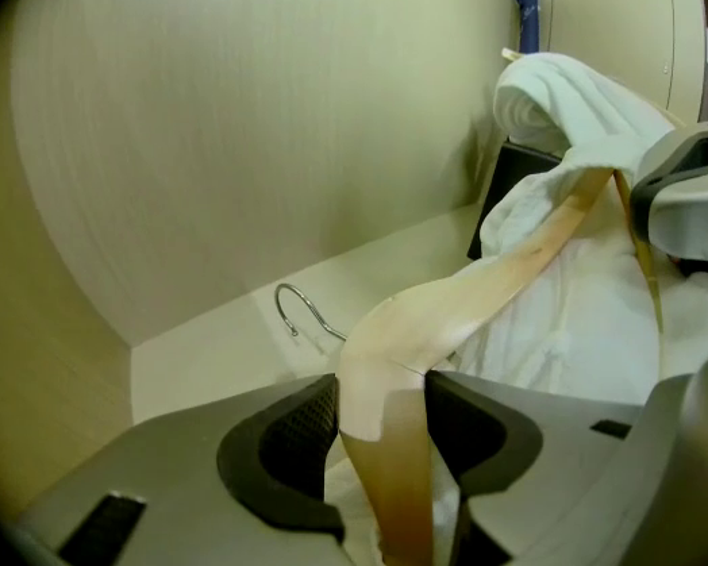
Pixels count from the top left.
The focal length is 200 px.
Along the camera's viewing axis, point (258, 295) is 10.5 in out.
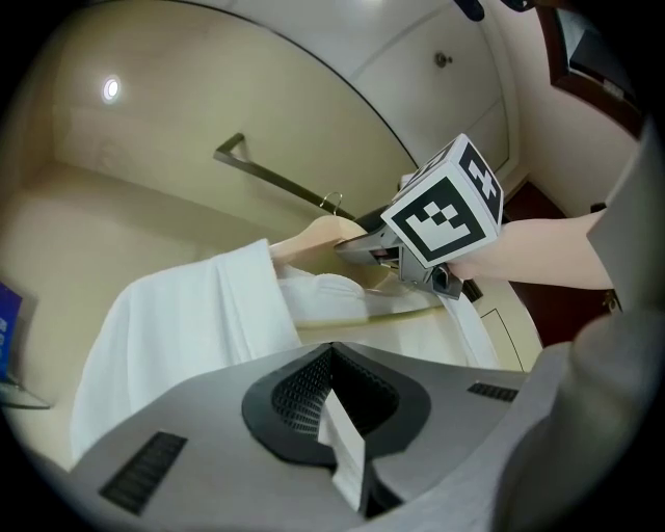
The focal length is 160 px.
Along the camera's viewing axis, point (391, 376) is 2.4 in out.
